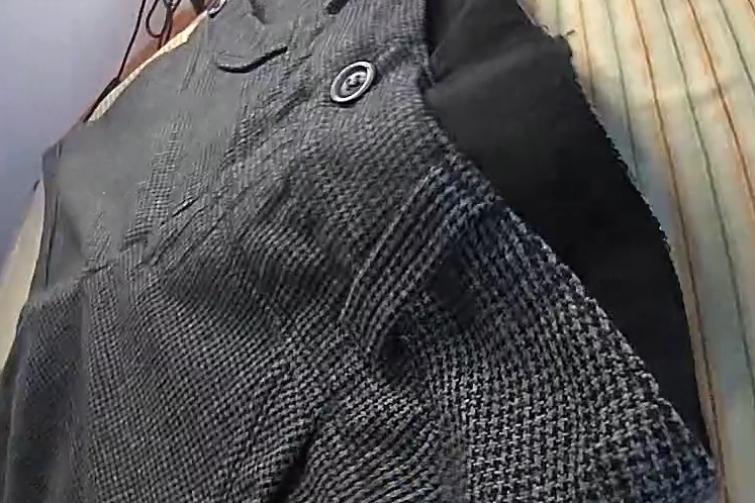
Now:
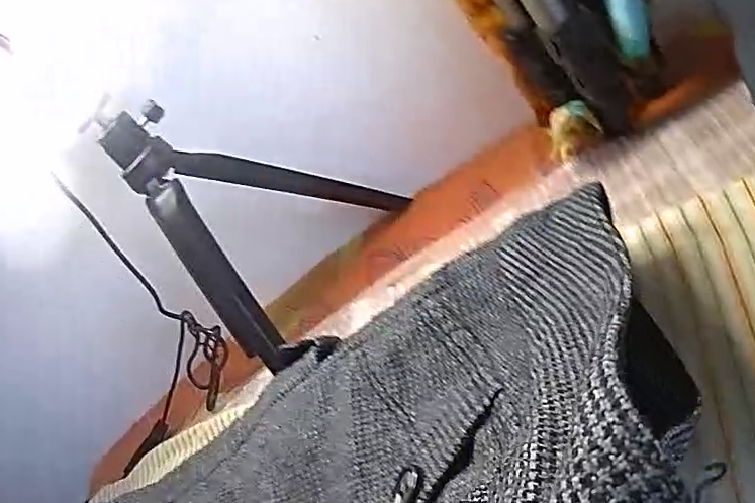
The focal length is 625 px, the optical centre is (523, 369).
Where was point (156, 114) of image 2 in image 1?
out of view
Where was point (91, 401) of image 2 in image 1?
[59, 65]
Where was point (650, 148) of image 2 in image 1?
out of view
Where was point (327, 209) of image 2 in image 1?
out of view
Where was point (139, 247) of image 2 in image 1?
out of view
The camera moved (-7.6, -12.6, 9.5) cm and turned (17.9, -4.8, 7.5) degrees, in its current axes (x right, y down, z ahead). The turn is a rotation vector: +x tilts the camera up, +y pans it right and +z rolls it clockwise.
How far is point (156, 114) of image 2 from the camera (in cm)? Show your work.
Match in image 1: out of view, so can't triangulate
Estimated depth: about 27.6 cm
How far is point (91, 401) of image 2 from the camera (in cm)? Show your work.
Match in image 1: (59, 65)
Lens distortion: too large to triangulate
Estimated depth: about 47.9 cm
